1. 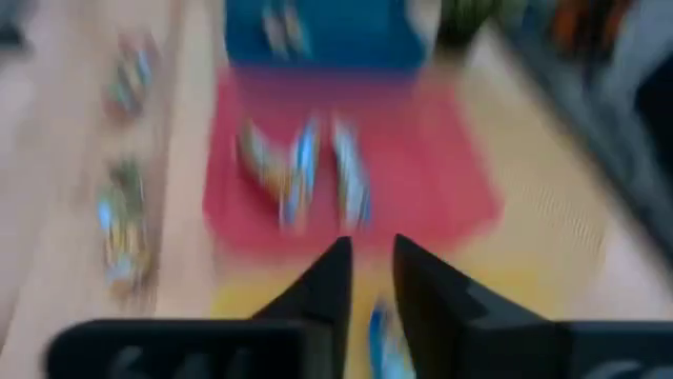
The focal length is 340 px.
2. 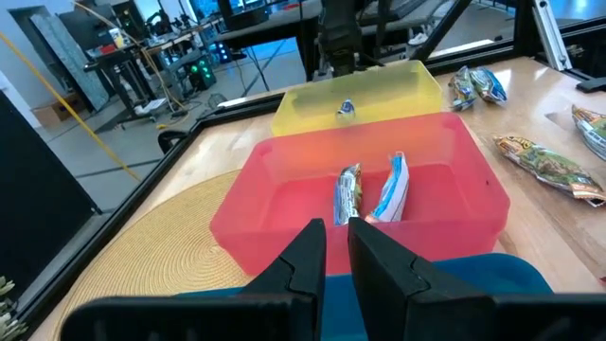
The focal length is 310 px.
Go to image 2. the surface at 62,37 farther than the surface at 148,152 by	958 mm
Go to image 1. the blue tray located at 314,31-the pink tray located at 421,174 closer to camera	the pink tray
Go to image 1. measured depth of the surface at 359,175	337 mm
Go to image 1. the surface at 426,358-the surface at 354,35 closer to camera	the surface at 426,358
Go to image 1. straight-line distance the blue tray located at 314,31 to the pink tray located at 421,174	284 mm
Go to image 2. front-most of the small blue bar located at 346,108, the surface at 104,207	the small blue bar located at 346,108
